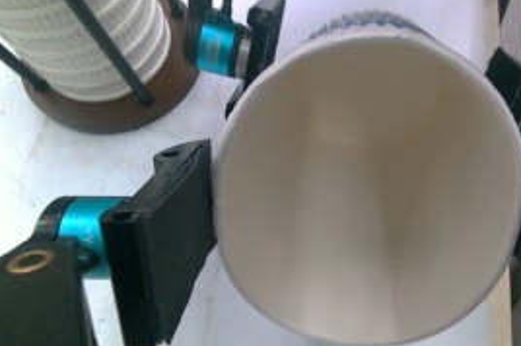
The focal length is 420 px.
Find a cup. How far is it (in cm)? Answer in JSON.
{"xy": [372, 162], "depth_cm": 13.9}
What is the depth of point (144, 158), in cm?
24.2
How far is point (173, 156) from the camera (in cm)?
9.1
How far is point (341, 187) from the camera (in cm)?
13.4
